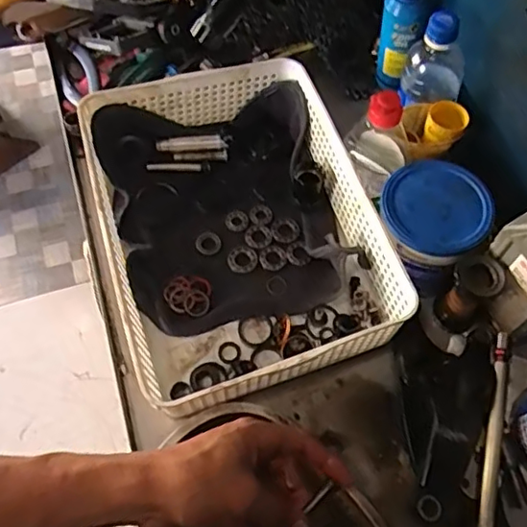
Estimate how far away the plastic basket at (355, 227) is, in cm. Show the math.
Edges: (183, 73), (292, 379)
True span ≈ 32.5 cm
Span in pixels = √((292 − 183)² + (379 − 73)²) = 325 px
Focal length ≈ 590 px
Depth = focal length × true span / span in pixels = 590 × 32.5 / 325 = 59.0 cm
